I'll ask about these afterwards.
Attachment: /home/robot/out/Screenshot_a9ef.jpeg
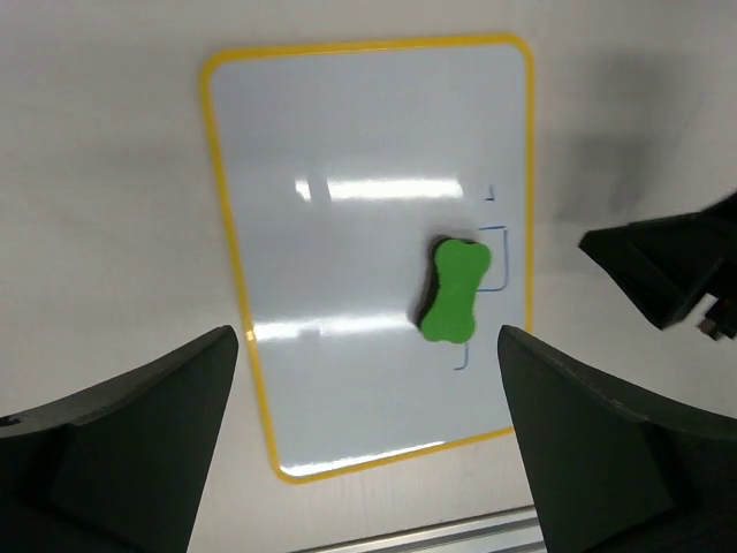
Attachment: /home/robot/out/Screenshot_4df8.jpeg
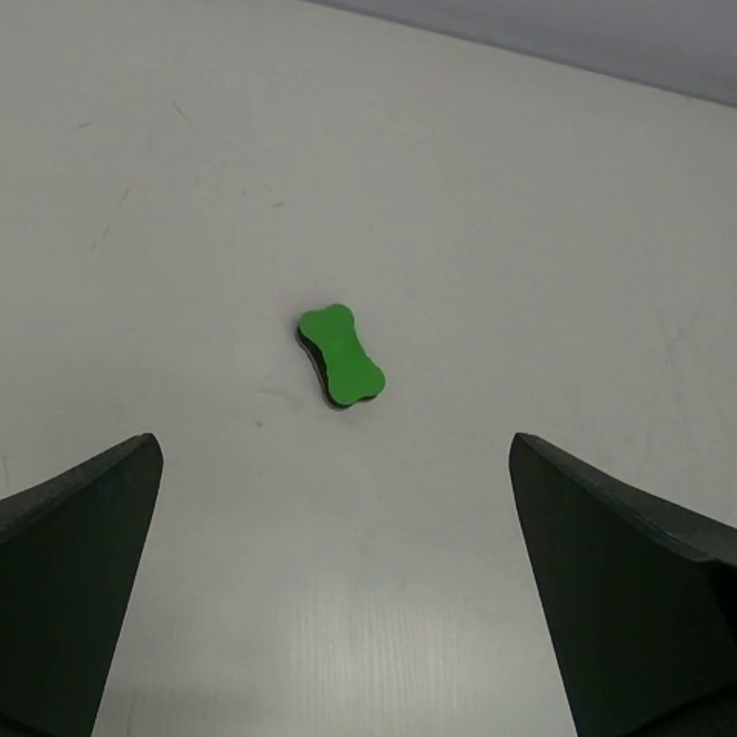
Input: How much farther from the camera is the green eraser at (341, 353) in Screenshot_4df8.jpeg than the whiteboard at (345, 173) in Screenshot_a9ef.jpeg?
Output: 12.2 cm
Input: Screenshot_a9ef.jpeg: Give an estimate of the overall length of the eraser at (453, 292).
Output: approximately 7.3 cm
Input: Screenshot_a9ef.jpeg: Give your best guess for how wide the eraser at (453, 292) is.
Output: approximately 3.8 cm
